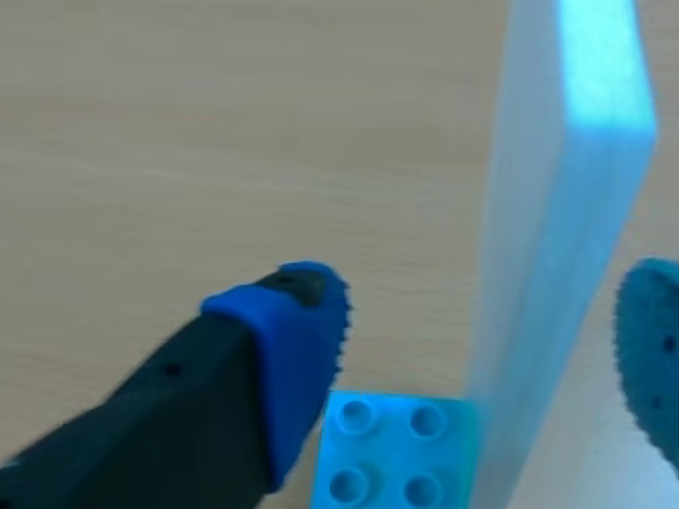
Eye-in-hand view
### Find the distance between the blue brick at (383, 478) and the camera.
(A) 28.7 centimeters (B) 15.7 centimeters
(B)

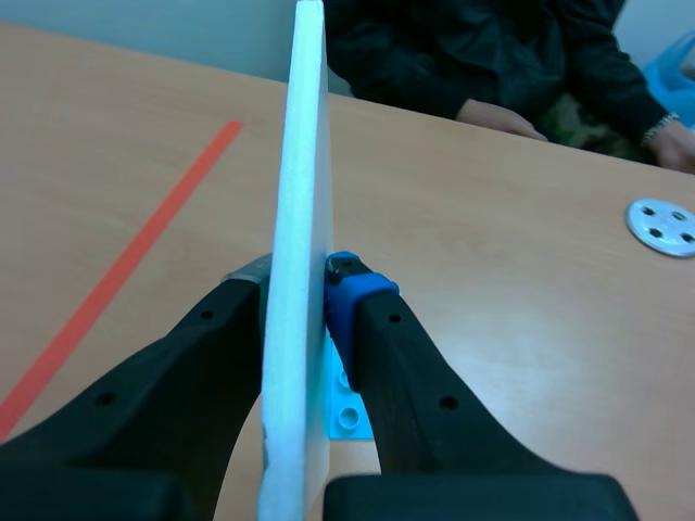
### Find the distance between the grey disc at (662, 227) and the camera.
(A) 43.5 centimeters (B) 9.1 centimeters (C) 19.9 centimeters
(A)

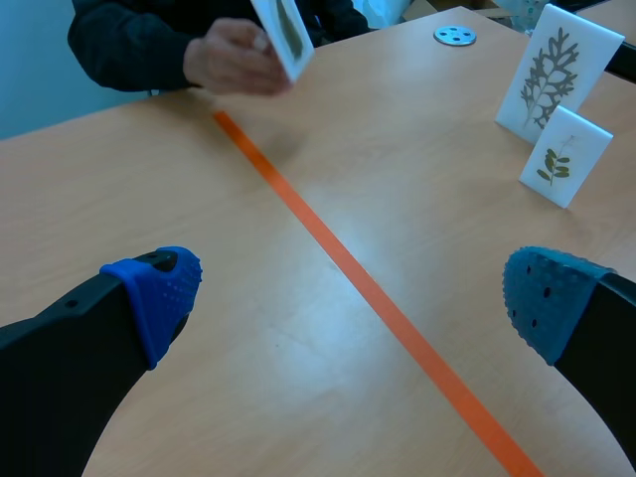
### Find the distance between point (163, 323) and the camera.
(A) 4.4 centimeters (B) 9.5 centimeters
(B)

